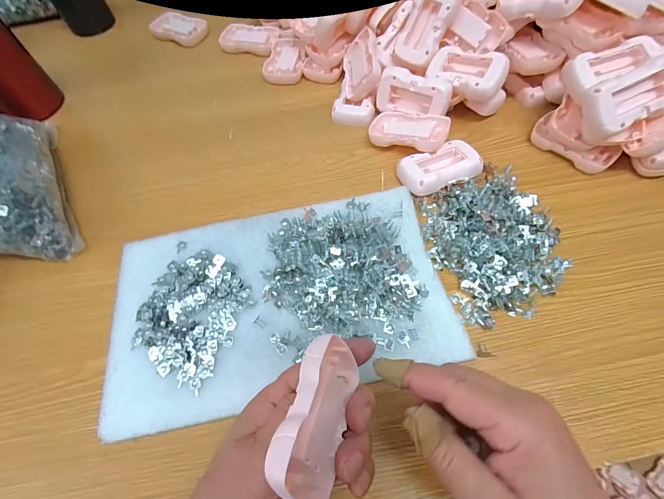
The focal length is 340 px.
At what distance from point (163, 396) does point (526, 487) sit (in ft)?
0.861

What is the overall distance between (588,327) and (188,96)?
553 mm

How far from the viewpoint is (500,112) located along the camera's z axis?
43.9 centimetres

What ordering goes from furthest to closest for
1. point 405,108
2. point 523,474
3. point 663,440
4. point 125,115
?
point 125,115 → point 405,108 → point 663,440 → point 523,474

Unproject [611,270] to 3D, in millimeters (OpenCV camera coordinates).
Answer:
(271, 20, 334)

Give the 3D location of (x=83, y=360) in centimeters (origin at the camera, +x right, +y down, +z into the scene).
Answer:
(-22.7, 10.1, 31.4)

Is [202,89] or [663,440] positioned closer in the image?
[663,440]

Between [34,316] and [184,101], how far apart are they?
1.062ft

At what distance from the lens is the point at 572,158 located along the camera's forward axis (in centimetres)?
39.1

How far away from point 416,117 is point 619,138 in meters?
0.213

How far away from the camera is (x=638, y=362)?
0.290 meters

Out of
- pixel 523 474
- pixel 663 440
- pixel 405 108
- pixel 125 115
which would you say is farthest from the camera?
pixel 125 115

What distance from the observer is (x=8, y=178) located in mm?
341

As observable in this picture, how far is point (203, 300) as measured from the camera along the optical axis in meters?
0.319

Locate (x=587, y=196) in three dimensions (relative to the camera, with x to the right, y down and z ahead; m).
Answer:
(0.280, -0.058, 0.378)

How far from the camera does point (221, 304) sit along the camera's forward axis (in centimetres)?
31.7

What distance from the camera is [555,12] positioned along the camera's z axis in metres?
0.378

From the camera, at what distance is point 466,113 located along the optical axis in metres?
0.436

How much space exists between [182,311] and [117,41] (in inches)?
21.44

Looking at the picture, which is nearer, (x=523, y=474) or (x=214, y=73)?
(x=523, y=474)

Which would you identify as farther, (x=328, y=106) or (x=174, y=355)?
(x=328, y=106)

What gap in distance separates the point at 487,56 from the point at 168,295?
1.411ft

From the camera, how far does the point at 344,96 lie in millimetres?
449
